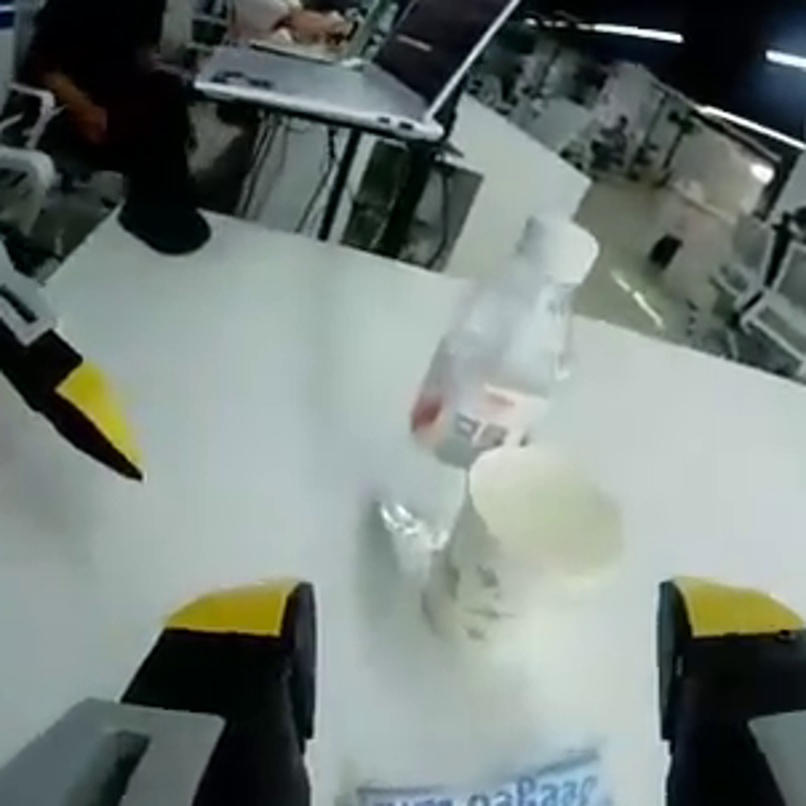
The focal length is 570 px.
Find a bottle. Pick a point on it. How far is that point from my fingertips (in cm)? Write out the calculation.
Where the fingertips would meet: pixel (526, 567), depth ≈ 12.8 cm
Bottle: pixel (497, 364), depth ≈ 23.0 cm
Ahead = object depth - fingertip depth = 23.0 - 12.8 = 10.2 cm
Right of the fingertips ≈ -0.4 cm
Down from the fingertips ≈ -4.4 cm
Straight-line distance = sqrt(ahead^2 + right^2 + down^2) = sqrt(10.2^2 + (-0.4)^2 + (-4.4)^2) = 11.1 cm
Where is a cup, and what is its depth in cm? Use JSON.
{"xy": [535, 537], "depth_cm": 20.6}
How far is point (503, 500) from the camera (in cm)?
21.8
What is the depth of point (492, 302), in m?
0.23
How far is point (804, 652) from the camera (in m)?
0.07
